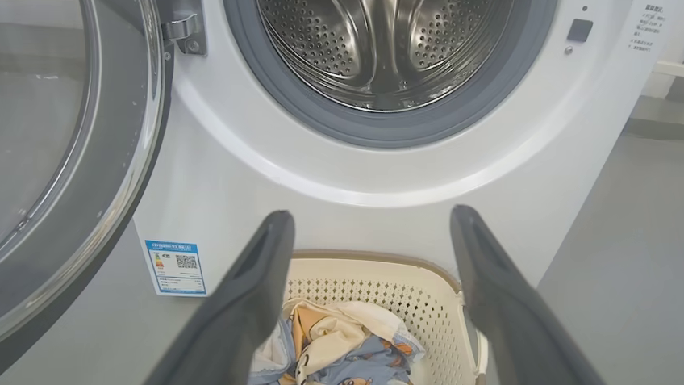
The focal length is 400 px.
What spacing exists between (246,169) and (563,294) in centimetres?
56.4

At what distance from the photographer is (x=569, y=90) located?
40.5 centimetres

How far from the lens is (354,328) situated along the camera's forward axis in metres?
0.504

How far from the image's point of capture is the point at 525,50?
379 millimetres

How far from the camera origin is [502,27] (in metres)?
0.381

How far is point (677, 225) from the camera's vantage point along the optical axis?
84.5 cm

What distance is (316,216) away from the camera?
503 millimetres

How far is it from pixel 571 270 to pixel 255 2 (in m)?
0.694

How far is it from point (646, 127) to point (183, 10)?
56.41 inches

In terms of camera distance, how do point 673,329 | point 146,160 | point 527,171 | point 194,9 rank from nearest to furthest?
point 146,160
point 194,9
point 527,171
point 673,329

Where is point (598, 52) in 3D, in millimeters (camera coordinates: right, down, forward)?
(267, -143, 375)

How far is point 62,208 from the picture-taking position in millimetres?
239

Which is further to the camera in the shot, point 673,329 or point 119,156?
point 673,329

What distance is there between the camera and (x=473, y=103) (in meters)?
0.418

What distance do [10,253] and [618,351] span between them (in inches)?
28.47

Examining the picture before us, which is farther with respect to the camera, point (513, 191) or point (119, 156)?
point (513, 191)

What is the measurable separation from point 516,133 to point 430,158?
0.104 meters

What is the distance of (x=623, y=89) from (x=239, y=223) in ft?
1.521

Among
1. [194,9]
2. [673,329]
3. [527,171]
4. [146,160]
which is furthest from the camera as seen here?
[673,329]

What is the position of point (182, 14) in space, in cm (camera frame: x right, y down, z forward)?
(-13.9, -15.5, 34.7)

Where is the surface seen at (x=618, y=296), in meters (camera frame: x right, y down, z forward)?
(0.485, 0.186, 0.672)

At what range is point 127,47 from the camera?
240 millimetres

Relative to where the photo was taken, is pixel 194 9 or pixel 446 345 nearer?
pixel 194 9
